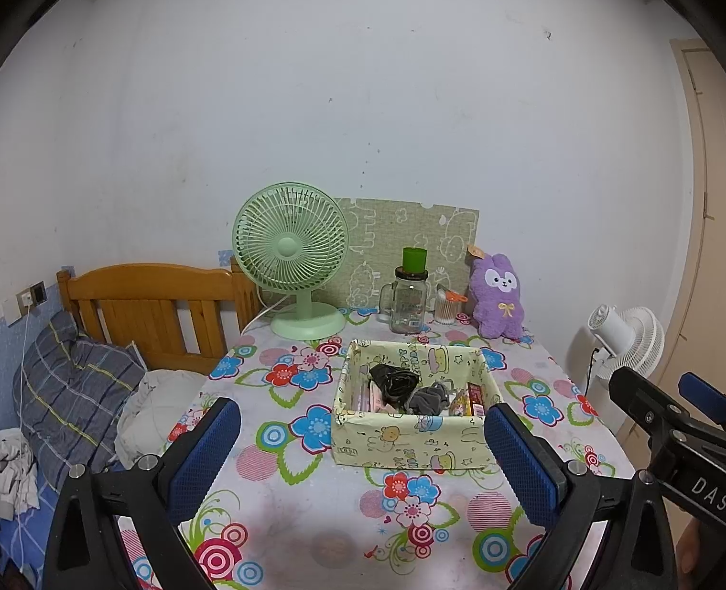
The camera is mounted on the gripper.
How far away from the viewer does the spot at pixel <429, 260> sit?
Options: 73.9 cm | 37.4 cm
73.9 cm

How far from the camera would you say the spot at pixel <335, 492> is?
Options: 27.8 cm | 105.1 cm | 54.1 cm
27.8 cm

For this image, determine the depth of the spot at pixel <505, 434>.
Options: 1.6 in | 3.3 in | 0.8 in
3.3 in

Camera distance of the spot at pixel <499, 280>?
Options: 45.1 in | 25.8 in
25.8 in

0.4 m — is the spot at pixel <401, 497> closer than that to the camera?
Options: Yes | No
Yes

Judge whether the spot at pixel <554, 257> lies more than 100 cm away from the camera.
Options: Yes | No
No

